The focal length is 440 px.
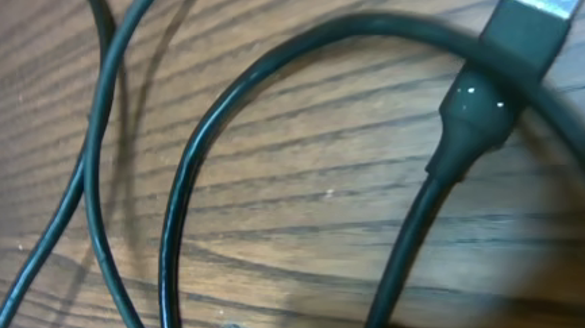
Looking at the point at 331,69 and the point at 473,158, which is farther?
the point at 331,69

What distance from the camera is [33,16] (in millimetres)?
179

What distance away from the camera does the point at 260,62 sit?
0.12m

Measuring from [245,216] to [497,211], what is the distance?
0.06 m

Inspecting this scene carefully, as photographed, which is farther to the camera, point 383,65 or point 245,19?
point 245,19

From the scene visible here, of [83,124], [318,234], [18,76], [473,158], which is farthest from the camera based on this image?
[18,76]

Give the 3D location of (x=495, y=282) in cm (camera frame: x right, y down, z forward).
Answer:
(4.2, 2.5, 8.7)

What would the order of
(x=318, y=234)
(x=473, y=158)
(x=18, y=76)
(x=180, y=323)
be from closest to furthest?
(x=473, y=158)
(x=318, y=234)
(x=180, y=323)
(x=18, y=76)

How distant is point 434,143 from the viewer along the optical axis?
0.314 ft

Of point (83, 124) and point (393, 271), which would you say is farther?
point (83, 124)

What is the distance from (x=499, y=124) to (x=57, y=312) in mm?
160

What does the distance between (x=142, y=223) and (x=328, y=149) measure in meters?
0.07

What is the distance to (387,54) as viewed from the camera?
103 millimetres

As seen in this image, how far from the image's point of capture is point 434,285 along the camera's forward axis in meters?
0.09

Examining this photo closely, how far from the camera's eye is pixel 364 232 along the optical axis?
10.2 cm

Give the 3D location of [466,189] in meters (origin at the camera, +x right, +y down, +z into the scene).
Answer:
(0.037, 0.006, 0.091)

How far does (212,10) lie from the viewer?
132mm

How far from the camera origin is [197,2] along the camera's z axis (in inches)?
5.30

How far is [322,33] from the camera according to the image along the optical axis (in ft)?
0.36

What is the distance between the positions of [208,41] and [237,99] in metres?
0.02

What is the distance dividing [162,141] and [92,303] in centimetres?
6.3

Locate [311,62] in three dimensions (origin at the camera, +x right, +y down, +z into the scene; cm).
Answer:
(0.5, -2.6, 11.3)
